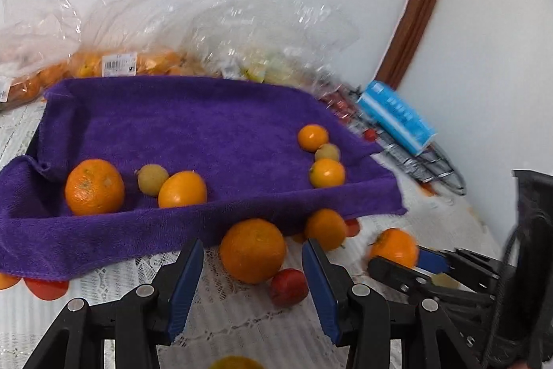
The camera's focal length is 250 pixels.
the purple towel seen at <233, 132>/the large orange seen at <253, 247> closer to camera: large orange
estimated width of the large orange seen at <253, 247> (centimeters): 4.0
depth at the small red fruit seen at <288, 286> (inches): 5.2
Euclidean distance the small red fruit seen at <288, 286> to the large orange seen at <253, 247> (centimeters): 3.2
